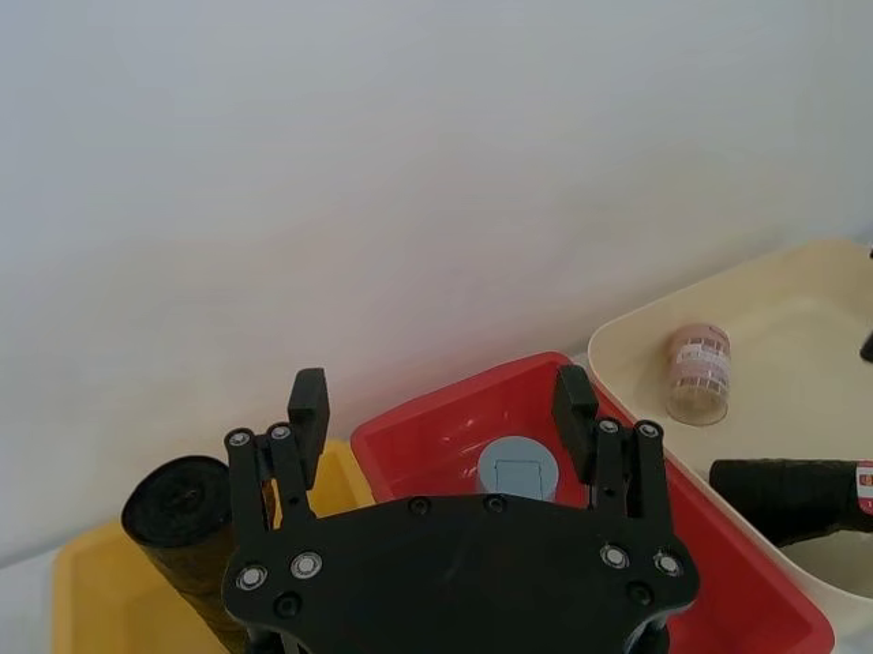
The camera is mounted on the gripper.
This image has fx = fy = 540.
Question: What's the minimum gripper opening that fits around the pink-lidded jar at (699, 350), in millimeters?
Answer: 50 mm

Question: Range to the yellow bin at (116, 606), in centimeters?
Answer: 34.5 cm

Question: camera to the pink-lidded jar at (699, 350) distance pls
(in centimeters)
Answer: 47.9 cm

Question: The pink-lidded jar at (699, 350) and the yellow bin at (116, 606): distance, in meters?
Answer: 0.490 m

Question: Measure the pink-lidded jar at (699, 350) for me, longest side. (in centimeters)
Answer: 9.6 cm

